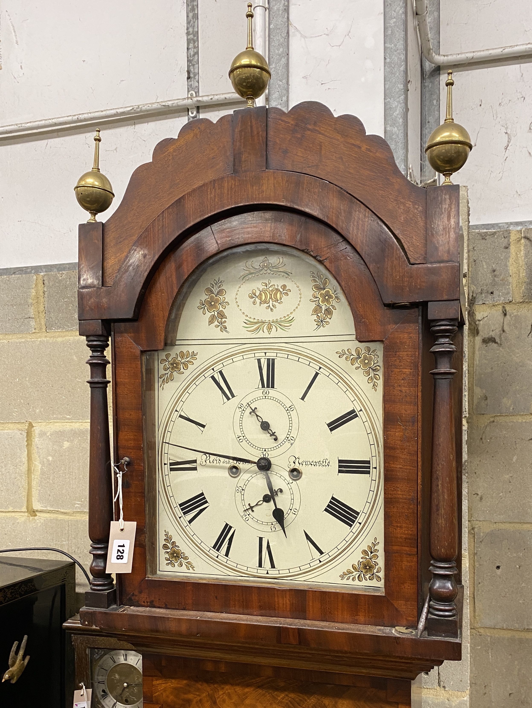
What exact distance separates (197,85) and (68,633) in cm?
131

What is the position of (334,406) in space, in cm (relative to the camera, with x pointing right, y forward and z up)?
(9, 80, -7)

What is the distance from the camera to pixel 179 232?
812 millimetres

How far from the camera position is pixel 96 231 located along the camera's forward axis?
33.7 inches

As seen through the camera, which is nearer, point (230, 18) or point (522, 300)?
point (522, 300)

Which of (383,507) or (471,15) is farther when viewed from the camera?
(471,15)

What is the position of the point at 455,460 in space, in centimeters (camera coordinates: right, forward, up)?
(23, 75, -13)

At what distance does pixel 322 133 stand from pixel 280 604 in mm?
600

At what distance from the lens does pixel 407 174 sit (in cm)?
110

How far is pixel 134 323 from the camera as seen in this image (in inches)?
33.4

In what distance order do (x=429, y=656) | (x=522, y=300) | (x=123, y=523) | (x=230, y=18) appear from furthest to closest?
(x=230, y=18) > (x=522, y=300) > (x=123, y=523) > (x=429, y=656)

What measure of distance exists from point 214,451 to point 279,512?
12cm

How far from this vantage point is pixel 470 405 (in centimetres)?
123

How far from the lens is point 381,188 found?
751mm

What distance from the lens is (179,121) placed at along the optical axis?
1474 millimetres

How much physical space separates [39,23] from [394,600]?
162 centimetres

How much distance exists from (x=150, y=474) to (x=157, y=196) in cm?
38

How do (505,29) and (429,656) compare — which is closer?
(429,656)

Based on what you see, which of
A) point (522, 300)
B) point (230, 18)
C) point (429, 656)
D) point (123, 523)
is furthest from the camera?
point (230, 18)

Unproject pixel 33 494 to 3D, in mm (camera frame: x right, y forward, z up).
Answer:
(-578, 1521, -351)

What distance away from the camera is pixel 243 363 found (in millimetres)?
829

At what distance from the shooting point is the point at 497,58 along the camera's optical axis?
1.27m

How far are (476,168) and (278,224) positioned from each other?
0.69m
